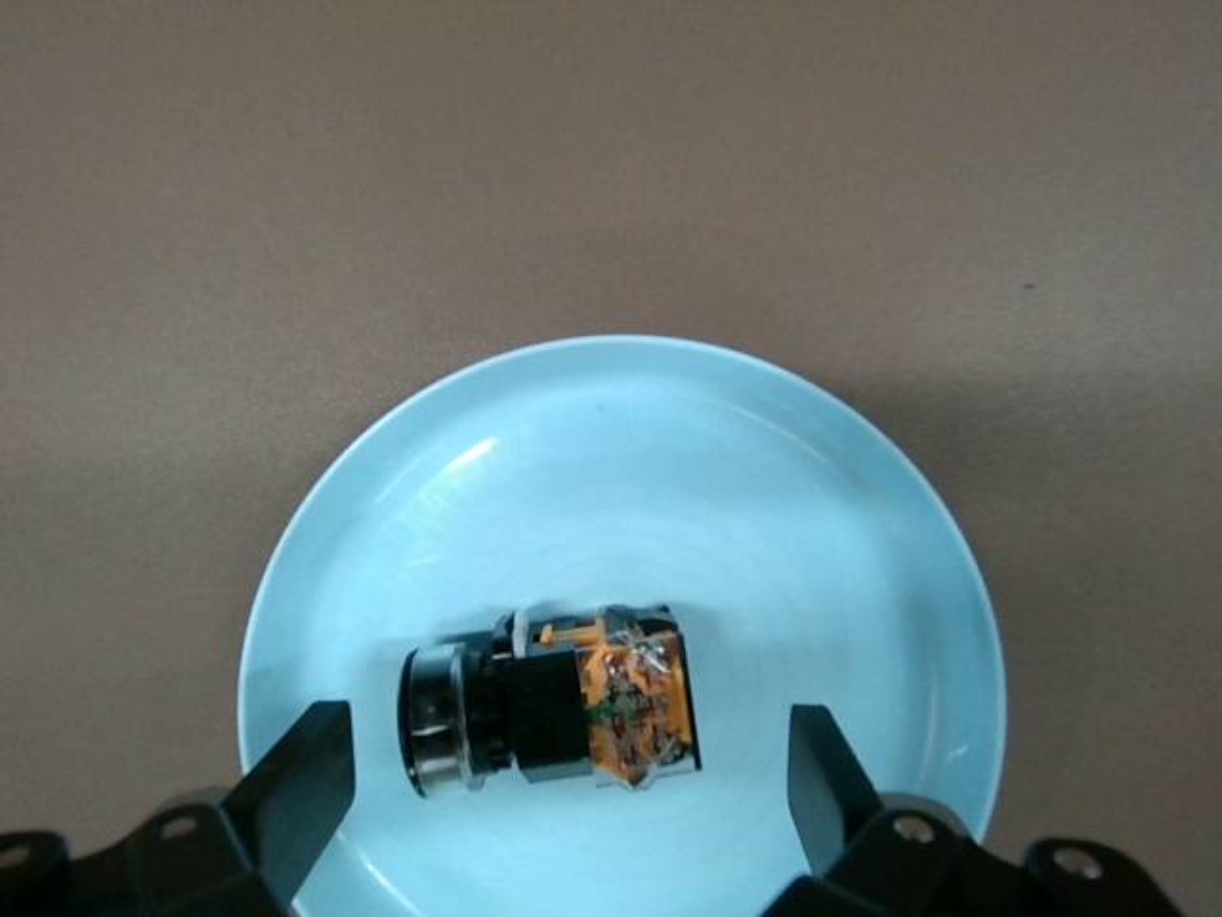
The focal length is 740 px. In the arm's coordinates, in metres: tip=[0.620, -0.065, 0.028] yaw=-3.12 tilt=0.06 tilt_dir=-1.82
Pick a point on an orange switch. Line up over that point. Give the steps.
Orange switch: at (575, 698)
Going straight down, the gripper lands at: (571, 742)
Error right in the image ≈ 0.001 m
Error up in the image ≈ 0.011 m
Image right, in the arm's axes = (cos(yaw), sin(yaw)) = (cos(-3.12), sin(-3.12)) = (-1.000, -0.022)
Image up, in the arm's axes = (-sin(yaw), cos(yaw)) = (0.022, -1.000)
Move = error right · image right + error up · image up = 0.001 · (-1.000, -0.022) + 0.011 · (0.022, -1.000) = (-0.001, -0.011) m
Goal = tip + move = (0.620, -0.065) + (-0.001, -0.011) = (0.619, -0.076) m
Length of the move = √((-0.001)² + (-0.011)²) = 0.011 m
Lined up to begin with (within 0.02 m)? 0.011 < 0.02, so yes
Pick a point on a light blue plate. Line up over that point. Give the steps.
Light blue plate: at (631, 440)
Going straight down, the gripper lands at: (571, 742)
Error right in the image ≈ 0.015 m
Error up in the image ≈ 0.069 m
Image right, in the arm's axes = (cos(yaw), sin(yaw)) = (cos(-3.12), sin(-3.12)) = (-1.000, -0.022)
Image up, in the arm's axes = (-sin(yaw), cos(yaw)) = (0.022, -1.000)
Move = error right · image right + error up · image up = 0.015 · (-1.000, -0.022) + 0.069 · (0.022, -1.000) = (-0.013, -0.069) m
Goal = tip + move = (0.620, -0.065) + (-0.013, -0.069) = (0.607, -0.134) m
Length of the move = √((-0.013)² + (-0.069)²) = 0.070 m
Lined up to begin with (within 0.02 m)? 0.070 ≥ 0.02, so no
